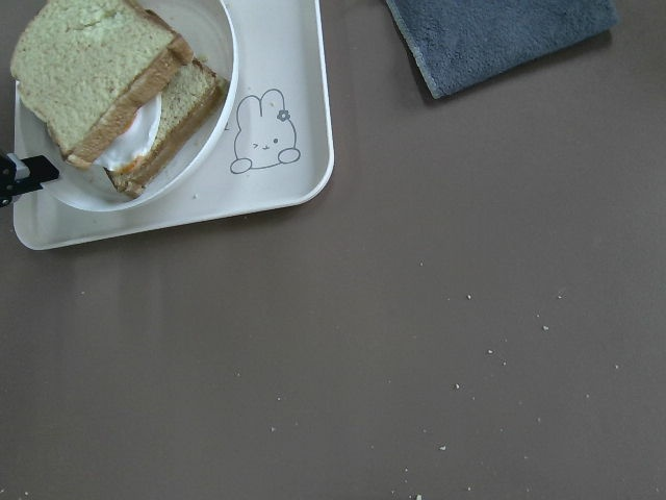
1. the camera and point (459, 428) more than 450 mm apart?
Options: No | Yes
No
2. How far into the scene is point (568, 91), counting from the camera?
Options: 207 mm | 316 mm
316 mm
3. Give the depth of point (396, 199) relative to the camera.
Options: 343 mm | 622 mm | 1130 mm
343 mm
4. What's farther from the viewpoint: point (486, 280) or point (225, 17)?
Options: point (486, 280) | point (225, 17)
point (225, 17)
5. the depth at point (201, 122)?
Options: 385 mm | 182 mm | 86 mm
385 mm
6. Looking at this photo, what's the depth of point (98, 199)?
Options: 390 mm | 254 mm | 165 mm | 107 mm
390 mm
